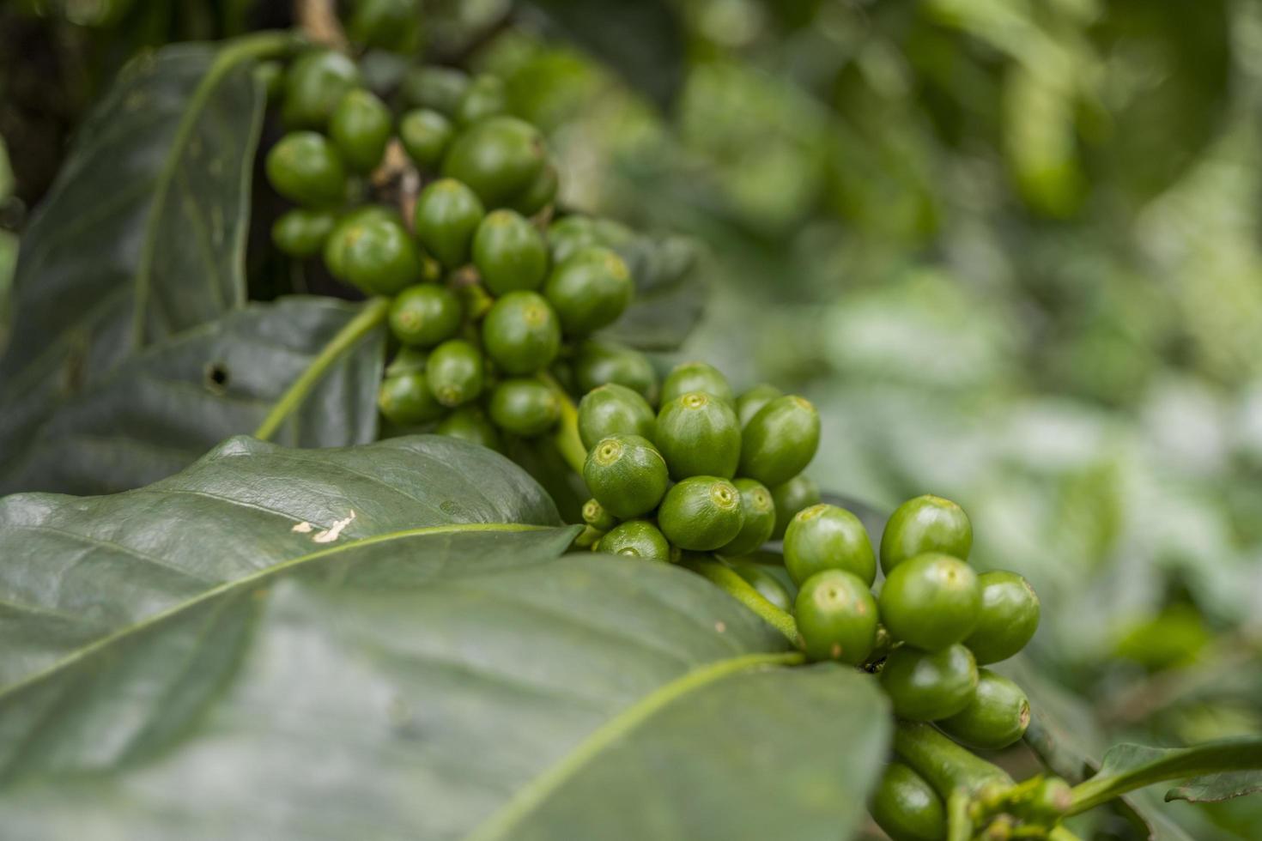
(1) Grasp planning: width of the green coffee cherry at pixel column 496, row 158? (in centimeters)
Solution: 1.5 centimeters
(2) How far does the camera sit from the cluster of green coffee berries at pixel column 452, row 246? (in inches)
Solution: 7.2 inches
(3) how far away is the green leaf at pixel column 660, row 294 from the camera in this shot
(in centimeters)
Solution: 21.1 centimeters
